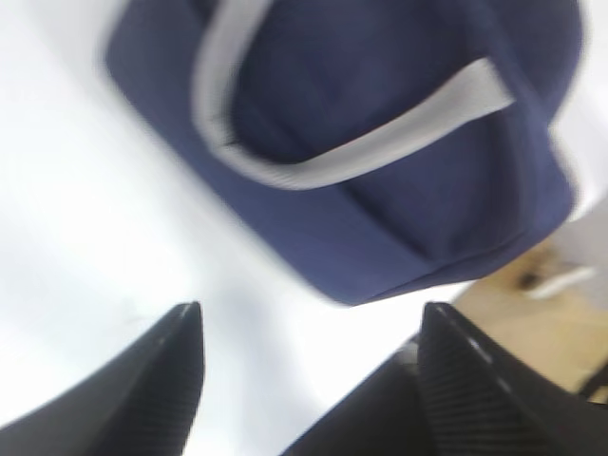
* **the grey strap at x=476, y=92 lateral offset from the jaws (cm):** 6.8 right
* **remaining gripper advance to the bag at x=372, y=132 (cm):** 11.5
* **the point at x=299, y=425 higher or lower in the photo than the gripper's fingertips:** lower
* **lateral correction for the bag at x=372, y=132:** right
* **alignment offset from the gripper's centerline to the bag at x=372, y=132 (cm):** 2.9 right, then 2.9 up
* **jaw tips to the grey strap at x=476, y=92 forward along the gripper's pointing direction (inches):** 3.8
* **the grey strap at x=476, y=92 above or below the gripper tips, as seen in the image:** above
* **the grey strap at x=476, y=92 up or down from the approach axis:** up
